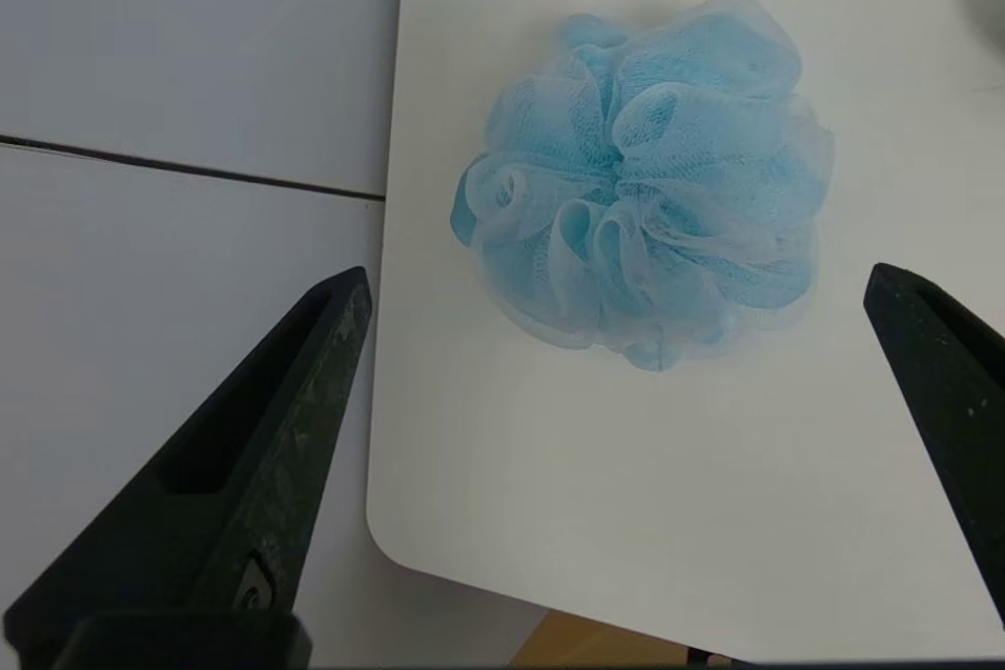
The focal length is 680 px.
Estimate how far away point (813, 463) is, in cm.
29.8
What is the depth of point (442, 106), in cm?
35.7
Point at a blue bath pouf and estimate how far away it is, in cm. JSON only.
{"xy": [641, 185], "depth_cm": 21.4}
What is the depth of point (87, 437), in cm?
22.9
